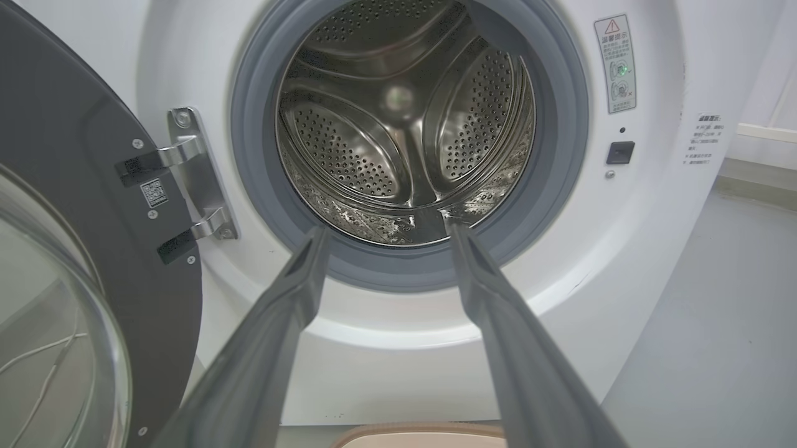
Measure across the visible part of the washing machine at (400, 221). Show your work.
True span ~ 55.8 cm
Edge pixels: (60, 221), (694, 221)
Span in the image = 694 - 60 = 634 px
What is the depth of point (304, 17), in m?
0.245
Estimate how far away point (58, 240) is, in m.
0.197
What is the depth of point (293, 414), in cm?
50.5
